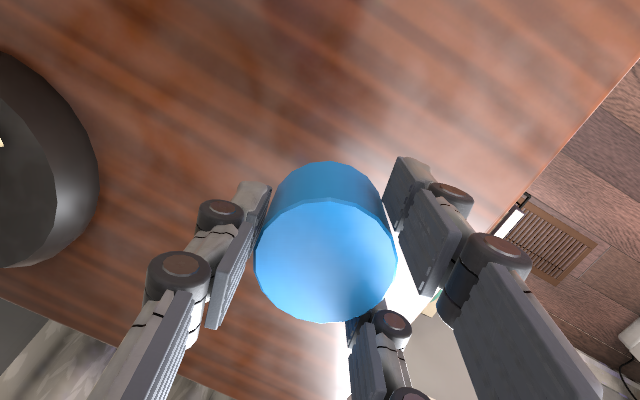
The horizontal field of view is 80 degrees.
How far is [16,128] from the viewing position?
0.620ft

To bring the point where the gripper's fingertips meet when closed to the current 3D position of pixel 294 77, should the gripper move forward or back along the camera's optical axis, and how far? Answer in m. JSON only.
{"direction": "forward", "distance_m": 0.055}

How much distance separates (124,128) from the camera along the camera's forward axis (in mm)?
215

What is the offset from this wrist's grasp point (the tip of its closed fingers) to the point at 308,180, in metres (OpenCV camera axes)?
(-0.003, -0.024, -0.003)

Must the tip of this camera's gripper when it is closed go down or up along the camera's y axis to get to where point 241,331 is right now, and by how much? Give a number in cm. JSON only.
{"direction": "down", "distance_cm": 7.4}

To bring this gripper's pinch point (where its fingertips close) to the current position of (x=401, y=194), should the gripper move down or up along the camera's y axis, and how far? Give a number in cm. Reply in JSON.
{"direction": "up", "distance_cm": 1.9}

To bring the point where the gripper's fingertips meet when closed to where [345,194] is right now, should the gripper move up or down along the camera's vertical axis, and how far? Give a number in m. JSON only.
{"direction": "up", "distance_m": 0.019}

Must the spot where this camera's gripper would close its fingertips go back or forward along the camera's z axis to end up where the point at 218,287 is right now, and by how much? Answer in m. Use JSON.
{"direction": "back", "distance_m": 0.046}

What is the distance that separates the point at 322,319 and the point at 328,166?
6.0 centimetres

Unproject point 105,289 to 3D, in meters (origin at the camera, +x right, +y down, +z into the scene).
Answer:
(-0.143, 0.060, 0.257)

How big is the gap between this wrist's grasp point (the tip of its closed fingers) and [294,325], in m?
0.14

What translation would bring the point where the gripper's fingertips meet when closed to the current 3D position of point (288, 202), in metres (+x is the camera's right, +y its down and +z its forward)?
(-0.009, -0.016, -0.015)

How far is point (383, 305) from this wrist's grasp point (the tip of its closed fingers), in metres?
0.04

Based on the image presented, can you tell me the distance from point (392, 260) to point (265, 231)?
1.75 inches

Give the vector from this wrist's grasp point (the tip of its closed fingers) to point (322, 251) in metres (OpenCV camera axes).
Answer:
(0.002, 0.001, -0.014)

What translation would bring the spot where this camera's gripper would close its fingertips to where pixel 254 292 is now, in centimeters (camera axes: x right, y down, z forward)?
(-4.2, 4.4, 10.8)

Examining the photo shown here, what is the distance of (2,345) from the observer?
37.0 centimetres

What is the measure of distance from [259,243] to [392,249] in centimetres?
4.5

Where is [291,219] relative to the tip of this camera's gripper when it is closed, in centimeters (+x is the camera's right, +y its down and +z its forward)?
(-0.8, -1.0, -1.9)

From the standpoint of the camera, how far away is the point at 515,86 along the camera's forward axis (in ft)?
0.66
